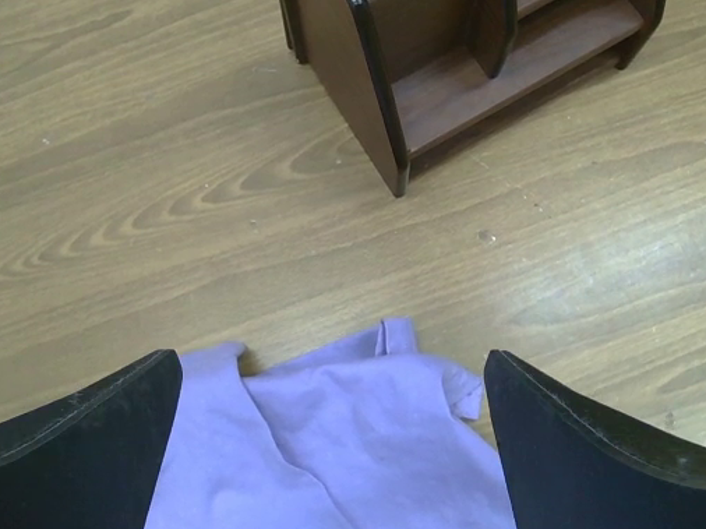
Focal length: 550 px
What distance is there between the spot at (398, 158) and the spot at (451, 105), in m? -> 0.047 m
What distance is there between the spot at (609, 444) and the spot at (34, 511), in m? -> 0.089 m
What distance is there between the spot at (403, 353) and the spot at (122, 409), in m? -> 0.200 m
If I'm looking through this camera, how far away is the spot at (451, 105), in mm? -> 327 mm
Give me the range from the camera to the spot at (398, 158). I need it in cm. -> 31.6 cm
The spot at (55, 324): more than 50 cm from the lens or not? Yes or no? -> no
